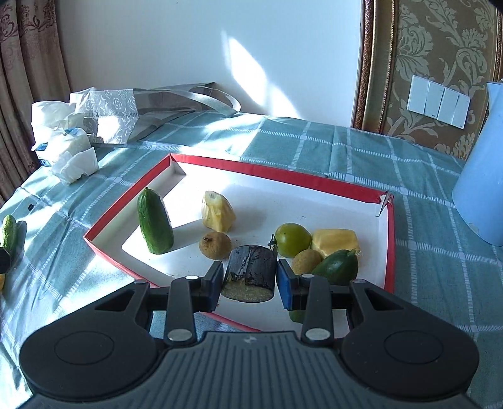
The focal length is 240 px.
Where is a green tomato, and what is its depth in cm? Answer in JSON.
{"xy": [292, 238], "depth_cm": 21.7}
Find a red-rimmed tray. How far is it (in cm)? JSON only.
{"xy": [125, 204], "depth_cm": 27.9}
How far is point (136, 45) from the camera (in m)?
0.62
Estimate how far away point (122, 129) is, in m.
0.43
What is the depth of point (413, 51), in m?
0.33
